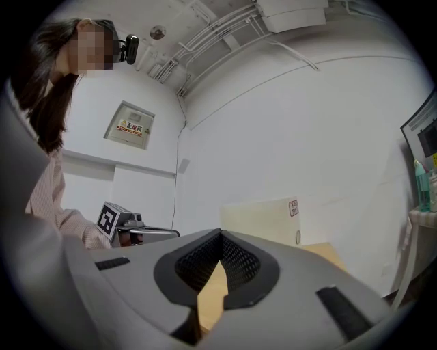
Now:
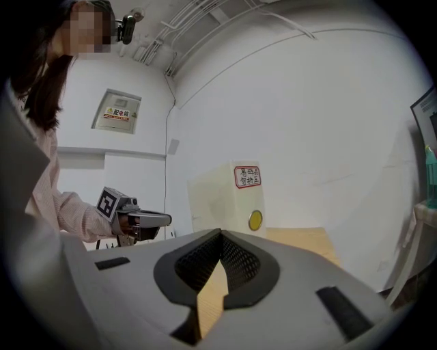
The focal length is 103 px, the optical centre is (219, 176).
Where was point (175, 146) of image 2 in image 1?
[185, 165]
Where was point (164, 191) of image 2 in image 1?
[172, 208]
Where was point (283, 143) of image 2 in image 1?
[292, 169]
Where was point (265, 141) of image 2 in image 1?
[276, 167]
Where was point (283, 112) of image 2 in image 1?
[291, 141]
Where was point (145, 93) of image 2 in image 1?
[159, 110]
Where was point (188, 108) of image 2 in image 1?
[200, 130]
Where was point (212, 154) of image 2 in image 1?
[225, 176]
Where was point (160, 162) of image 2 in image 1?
[169, 179]
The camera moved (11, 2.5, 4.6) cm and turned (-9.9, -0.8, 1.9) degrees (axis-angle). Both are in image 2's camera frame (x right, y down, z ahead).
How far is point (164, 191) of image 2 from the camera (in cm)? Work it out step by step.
In image 1: (172, 208)
Lens distortion: too large to triangulate
Estimated depth ≈ 101.4 cm
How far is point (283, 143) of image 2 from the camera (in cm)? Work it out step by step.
In image 1: (292, 169)
Lens distortion: too large to triangulate
Estimated depth ≈ 50.5 cm
